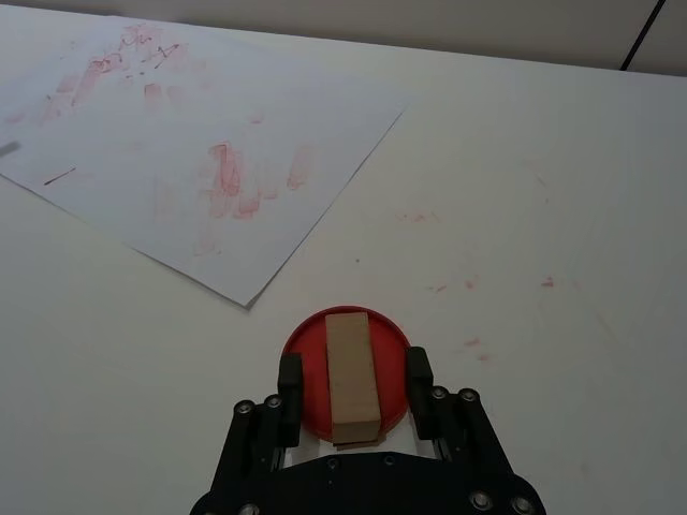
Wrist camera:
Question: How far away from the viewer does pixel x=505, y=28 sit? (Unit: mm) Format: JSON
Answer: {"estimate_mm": 356}

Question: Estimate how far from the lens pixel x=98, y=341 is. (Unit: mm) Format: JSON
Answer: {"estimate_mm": 235}

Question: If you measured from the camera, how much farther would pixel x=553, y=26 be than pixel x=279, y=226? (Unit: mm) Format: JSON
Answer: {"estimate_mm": 81}

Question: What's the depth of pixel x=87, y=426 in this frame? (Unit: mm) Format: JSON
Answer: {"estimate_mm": 214}

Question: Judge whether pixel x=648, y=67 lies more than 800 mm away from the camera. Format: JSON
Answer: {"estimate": false}

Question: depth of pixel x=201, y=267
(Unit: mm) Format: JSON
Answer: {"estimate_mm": 255}

